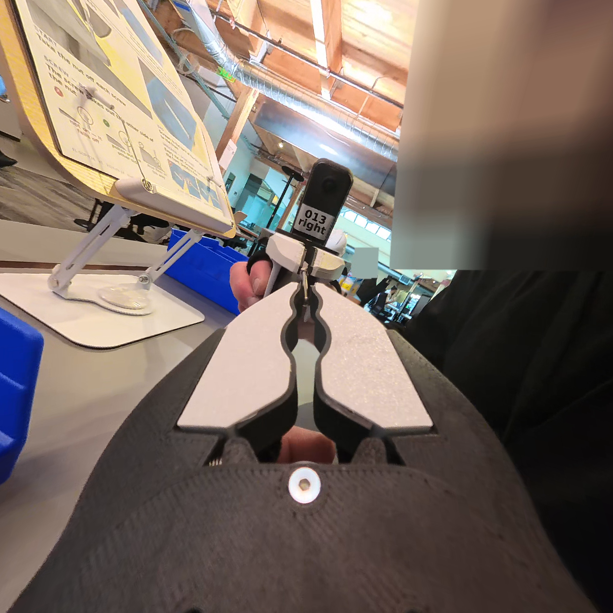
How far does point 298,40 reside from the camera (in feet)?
11.860

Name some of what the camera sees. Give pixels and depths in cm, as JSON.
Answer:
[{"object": "white stand", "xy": [138, 190], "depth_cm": 25.1}]

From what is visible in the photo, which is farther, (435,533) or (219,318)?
(219,318)

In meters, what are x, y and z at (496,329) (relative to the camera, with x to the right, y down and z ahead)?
(0.208, 0.026, 0.281)

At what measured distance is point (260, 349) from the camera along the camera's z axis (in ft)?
0.281

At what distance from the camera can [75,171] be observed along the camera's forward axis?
208 millimetres

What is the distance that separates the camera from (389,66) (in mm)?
3276

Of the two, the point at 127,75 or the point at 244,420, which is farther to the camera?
the point at 127,75

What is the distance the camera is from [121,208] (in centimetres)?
28.5

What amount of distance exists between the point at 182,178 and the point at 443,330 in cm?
43.5

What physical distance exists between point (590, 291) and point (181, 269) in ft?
2.095

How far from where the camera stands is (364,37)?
3084 mm

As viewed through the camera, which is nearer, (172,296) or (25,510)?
(25,510)

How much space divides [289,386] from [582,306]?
0.918 ft

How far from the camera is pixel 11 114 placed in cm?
378.7

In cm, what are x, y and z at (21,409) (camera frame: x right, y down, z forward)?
(-13.6, 4.9, 12.2)

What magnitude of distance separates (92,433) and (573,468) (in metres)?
0.360

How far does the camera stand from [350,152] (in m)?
4.256
